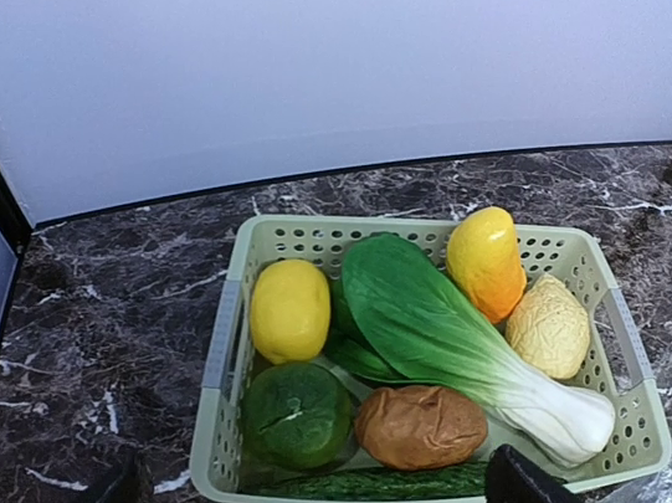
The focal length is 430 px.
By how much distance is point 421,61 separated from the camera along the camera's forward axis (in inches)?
17.85

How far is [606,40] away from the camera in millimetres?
476

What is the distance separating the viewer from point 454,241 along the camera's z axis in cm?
29.6

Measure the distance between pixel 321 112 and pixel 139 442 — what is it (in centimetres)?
38.4

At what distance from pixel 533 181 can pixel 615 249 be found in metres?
0.14

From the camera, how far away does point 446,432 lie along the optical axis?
23.5 cm

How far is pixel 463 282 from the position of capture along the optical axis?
297 mm

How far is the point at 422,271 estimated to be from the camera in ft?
0.96

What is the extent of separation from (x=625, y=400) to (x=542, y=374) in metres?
0.07

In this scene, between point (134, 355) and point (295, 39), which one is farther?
point (295, 39)

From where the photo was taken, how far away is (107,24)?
332 mm

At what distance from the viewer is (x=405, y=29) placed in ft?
1.38

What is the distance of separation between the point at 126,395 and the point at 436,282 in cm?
25.7

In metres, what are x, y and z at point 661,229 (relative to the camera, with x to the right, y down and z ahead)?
(0.436, -0.029, 0.455)

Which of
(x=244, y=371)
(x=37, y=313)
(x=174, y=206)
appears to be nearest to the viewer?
(x=244, y=371)

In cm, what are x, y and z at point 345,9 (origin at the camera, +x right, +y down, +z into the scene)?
(1.3, -24.9, 39.0)

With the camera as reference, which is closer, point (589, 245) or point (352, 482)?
point (352, 482)

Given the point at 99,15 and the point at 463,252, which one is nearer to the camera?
the point at 463,252

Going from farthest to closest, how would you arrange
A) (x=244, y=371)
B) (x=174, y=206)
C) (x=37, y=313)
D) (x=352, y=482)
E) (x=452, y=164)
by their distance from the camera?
(x=452, y=164) → (x=174, y=206) → (x=37, y=313) → (x=244, y=371) → (x=352, y=482)

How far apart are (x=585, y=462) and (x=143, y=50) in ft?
1.76

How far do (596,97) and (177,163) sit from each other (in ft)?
2.01

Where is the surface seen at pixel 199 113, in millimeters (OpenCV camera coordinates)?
(-148, -151, 432)

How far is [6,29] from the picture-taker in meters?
0.29
